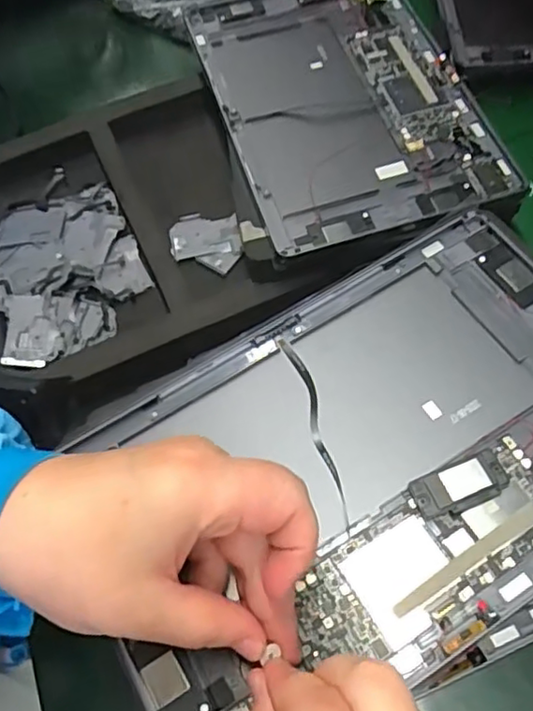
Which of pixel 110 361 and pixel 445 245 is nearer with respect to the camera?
pixel 445 245

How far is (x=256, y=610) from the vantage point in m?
0.221

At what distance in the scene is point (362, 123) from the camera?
1.395 feet

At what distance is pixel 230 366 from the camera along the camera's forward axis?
0.301 metres

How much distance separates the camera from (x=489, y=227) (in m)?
0.319

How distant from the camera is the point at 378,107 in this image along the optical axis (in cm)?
42.8

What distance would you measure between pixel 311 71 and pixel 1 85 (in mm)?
302

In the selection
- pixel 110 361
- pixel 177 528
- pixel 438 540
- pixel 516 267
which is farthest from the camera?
pixel 110 361

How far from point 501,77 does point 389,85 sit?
0.127 meters

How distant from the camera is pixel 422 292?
0.310 metres

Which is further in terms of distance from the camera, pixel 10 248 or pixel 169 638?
pixel 10 248

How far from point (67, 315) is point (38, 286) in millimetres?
29

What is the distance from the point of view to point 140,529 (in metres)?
0.192

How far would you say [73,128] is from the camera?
0.477 meters

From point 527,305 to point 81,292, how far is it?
0.916 feet

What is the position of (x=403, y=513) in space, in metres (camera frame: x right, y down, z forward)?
(0.059, 0.068, 0.256)

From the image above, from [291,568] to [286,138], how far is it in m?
0.305

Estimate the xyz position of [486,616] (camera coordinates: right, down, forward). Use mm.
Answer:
(85, 101, 227)

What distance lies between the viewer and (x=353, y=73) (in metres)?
0.443

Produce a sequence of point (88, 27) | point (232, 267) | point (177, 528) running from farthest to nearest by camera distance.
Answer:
point (88, 27)
point (232, 267)
point (177, 528)

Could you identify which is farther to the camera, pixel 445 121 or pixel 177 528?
pixel 445 121

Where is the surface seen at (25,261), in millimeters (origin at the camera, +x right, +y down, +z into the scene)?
(-161, -63, 431)

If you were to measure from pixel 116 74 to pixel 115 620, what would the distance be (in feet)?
1.759
